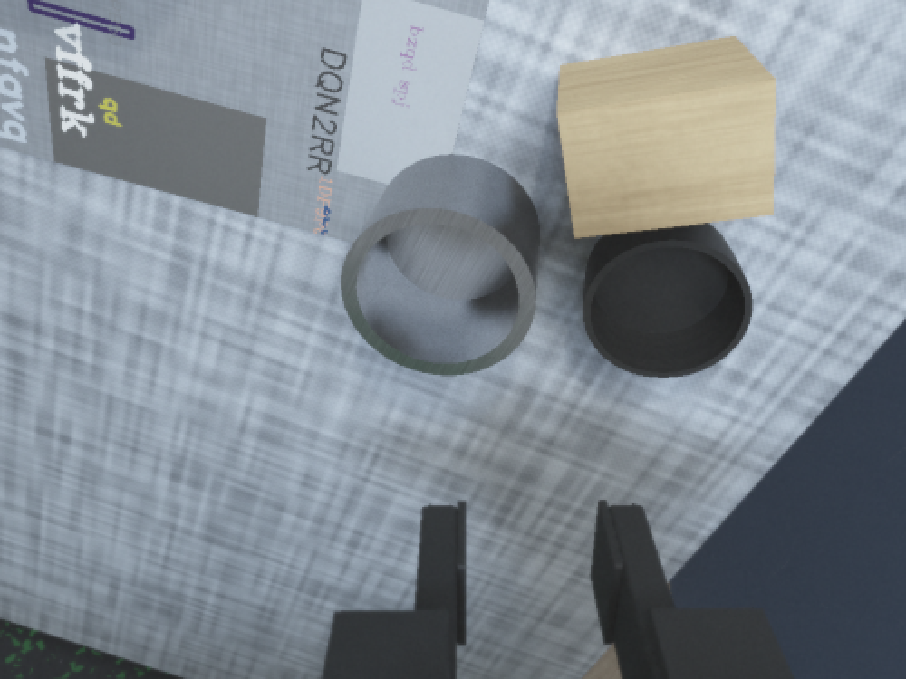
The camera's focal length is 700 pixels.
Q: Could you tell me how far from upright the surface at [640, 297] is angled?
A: Around 90 deg
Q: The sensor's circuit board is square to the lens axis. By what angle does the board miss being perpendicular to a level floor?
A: Around 53 deg
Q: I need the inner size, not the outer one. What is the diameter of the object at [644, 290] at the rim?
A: Around 49 mm
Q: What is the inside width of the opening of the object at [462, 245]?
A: Around 50 mm
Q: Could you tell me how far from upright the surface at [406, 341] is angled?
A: Around 1 deg
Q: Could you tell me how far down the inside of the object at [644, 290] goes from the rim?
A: Around 22 mm
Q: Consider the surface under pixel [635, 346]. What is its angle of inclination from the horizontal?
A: Around 87 deg
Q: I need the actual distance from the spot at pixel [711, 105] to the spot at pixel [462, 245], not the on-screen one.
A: Around 101 mm
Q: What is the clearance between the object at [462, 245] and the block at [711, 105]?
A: Around 17 mm
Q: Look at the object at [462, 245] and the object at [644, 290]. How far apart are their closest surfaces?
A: Around 17 mm
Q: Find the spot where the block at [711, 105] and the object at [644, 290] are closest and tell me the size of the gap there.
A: Around 16 mm
